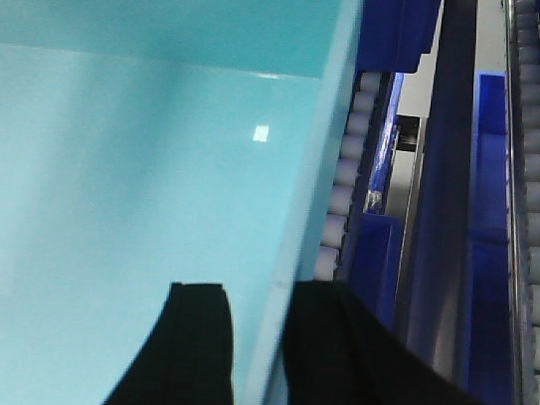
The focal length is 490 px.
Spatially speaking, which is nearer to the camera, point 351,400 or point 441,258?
point 351,400

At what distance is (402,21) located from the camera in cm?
47.2

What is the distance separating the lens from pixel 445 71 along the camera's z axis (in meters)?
0.53

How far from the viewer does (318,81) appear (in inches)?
10.30

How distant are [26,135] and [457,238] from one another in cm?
32.1

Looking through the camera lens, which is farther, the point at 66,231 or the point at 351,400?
the point at 66,231

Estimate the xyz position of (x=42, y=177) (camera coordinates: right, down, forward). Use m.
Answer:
(-0.103, -0.011, 0.221)

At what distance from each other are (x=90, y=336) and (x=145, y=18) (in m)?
0.15

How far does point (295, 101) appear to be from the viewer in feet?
0.78

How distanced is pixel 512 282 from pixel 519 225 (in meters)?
0.06

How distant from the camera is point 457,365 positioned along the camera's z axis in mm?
342

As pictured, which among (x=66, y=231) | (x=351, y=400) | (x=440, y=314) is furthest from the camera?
(x=440, y=314)

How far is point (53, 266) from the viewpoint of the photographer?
8.28 inches

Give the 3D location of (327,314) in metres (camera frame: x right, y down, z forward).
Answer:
(0.012, 0.024, 0.105)

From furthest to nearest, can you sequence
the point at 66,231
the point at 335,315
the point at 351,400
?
1. the point at 66,231
2. the point at 335,315
3. the point at 351,400

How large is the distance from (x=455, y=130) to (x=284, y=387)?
41.3cm

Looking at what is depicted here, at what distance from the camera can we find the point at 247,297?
9.83 inches

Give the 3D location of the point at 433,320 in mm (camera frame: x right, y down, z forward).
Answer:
(116, 84, 361)

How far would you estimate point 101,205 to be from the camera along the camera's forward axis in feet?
0.70

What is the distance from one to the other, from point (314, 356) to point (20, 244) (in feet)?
0.54

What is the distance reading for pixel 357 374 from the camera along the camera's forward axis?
0.281 feet

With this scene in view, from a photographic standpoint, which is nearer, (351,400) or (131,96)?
(351,400)

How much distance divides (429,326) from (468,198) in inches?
5.10
